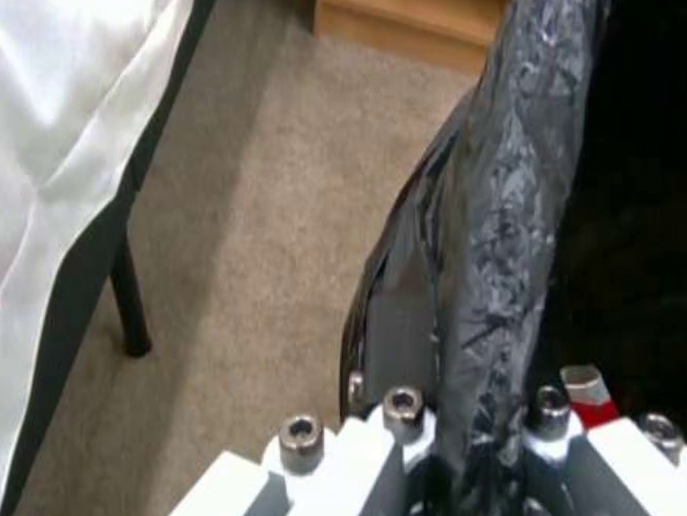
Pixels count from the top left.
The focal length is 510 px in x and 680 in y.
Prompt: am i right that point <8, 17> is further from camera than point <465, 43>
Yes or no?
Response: no

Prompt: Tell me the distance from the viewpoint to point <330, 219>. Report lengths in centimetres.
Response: 77.8 cm

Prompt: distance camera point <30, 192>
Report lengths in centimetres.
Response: 19.5 cm

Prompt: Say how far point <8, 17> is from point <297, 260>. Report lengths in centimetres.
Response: 56.1 cm

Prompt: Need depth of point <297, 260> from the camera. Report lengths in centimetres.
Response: 72.7 cm

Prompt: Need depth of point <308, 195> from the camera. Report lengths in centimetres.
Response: 79.4 cm

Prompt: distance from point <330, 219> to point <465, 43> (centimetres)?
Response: 45.0 cm

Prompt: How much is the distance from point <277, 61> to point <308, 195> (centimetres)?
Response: 26.3 cm

